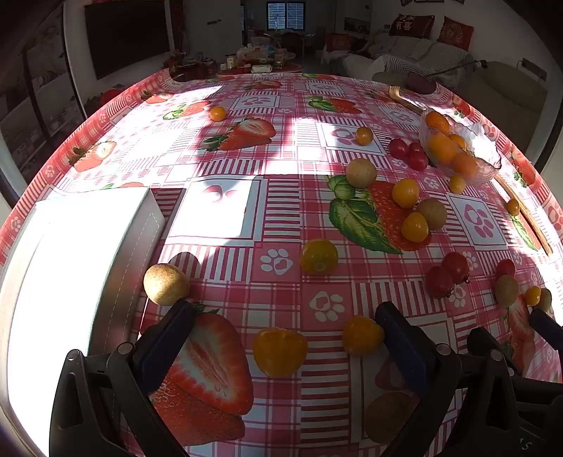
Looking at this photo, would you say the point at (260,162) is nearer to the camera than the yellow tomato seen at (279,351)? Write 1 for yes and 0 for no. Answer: 0
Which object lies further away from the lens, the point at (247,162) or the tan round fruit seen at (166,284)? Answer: point at (247,162)
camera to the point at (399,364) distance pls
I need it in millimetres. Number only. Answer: 74
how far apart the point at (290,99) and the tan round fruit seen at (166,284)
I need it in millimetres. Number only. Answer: 339
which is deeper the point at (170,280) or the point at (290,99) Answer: point at (290,99)
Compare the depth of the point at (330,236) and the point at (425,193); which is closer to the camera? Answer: point at (330,236)
